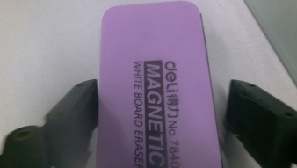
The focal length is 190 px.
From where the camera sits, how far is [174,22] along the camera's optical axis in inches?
3.19

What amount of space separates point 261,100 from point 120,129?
0.173 feet

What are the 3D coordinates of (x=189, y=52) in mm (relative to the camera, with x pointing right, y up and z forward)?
(16, 13, 77)

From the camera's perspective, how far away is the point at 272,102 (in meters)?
0.07

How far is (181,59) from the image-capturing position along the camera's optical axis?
7.6cm

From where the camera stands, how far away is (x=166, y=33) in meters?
0.08

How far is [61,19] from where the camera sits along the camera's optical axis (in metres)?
0.13

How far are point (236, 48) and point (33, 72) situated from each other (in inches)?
5.11

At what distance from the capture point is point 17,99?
118 millimetres

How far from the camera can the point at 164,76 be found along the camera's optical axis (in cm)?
7.5

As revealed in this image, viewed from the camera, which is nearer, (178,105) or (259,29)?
(178,105)

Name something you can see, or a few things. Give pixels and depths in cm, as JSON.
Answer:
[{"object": "eraser", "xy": [157, 96], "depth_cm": 7.3}]

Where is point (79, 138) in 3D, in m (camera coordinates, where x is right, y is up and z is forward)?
(-0.024, -0.019, 0.065)

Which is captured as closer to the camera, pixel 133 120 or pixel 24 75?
pixel 133 120

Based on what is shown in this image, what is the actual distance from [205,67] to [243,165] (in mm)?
60

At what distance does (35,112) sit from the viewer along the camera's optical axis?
115 millimetres

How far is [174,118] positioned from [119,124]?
2.1 cm
